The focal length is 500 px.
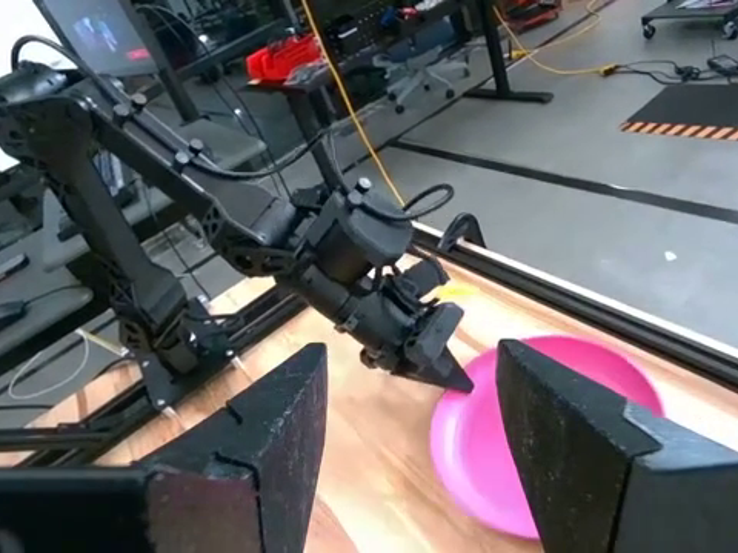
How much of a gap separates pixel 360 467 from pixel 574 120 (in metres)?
2.812

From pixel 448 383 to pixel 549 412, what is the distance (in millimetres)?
414

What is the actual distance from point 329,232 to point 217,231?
102 millimetres

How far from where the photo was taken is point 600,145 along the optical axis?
8.235 feet

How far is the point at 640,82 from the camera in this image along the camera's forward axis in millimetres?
2891

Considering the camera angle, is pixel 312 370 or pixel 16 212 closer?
pixel 312 370

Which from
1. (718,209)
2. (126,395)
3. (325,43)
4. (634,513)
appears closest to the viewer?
(634,513)

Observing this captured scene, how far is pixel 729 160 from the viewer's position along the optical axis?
6.777ft

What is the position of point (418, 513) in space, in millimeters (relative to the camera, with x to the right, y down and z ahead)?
(44, 207, 433)

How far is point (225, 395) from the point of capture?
2.140 ft

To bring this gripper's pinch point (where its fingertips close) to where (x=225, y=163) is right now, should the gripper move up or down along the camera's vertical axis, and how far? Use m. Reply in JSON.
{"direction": "up", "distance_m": 0.241}

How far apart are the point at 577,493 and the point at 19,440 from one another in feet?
2.293

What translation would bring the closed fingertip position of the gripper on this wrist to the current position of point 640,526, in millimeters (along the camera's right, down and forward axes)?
(22, 11, -51)

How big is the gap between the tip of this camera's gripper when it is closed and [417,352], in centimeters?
31.1

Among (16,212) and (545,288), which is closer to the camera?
(545,288)

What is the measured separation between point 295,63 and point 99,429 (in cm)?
230.7

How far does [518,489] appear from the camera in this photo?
418mm

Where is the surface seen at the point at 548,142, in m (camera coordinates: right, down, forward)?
(0.982, -0.738, 2.732)

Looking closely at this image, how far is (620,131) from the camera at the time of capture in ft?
8.366

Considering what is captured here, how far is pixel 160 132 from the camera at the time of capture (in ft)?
1.411

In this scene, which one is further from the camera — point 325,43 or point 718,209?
point 325,43

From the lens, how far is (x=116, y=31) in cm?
90.5

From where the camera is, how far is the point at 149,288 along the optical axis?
583 mm

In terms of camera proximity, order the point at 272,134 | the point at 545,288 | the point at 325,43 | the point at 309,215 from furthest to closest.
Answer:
the point at 272,134, the point at 325,43, the point at 545,288, the point at 309,215

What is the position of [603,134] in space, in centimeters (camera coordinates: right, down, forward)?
(121.8, -74.0, 258.5)

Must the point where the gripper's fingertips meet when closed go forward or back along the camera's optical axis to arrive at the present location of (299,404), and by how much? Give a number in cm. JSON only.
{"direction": "back", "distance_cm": 3.3}

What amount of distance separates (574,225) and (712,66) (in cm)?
149.1
